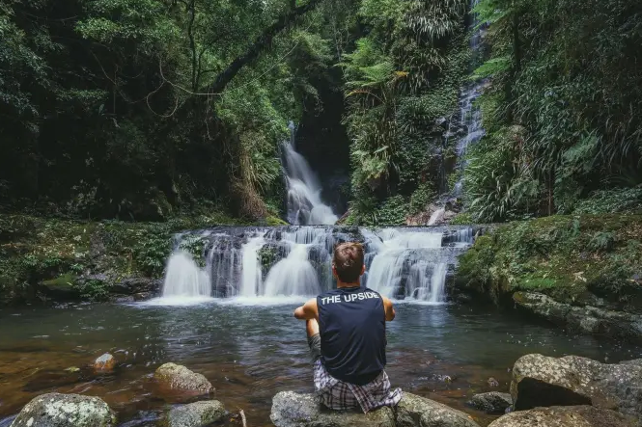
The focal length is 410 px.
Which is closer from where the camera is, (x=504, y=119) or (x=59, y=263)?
(x=59, y=263)

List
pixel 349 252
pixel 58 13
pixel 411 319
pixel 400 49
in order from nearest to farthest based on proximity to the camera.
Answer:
1. pixel 349 252
2. pixel 411 319
3. pixel 58 13
4. pixel 400 49

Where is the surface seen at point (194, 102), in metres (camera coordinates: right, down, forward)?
(-4.13, -3.62, 13.78)

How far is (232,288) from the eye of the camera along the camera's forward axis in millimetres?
10310

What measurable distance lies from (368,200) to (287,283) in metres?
8.88

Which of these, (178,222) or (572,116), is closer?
(572,116)

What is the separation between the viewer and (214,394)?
378 centimetres

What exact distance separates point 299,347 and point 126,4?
9529 mm

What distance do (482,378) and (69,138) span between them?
11.7 metres

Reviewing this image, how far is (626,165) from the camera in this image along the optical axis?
8.28m

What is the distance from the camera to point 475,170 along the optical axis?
1276 centimetres

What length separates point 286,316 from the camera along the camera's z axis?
7.67 m

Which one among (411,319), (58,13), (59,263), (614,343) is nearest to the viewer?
(614,343)

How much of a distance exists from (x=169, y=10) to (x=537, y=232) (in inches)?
472

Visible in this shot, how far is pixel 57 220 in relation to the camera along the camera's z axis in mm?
10311

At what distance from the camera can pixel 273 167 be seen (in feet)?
60.3

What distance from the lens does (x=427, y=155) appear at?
1767 cm

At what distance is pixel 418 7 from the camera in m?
19.1

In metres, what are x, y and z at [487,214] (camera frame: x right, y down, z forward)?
(4.68, 0.04, 11.47)

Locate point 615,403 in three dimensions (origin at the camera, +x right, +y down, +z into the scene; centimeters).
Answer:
(199, 128, 267)

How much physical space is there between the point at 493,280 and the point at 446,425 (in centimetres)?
529

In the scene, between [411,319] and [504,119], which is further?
[504,119]

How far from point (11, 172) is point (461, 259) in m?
10.8
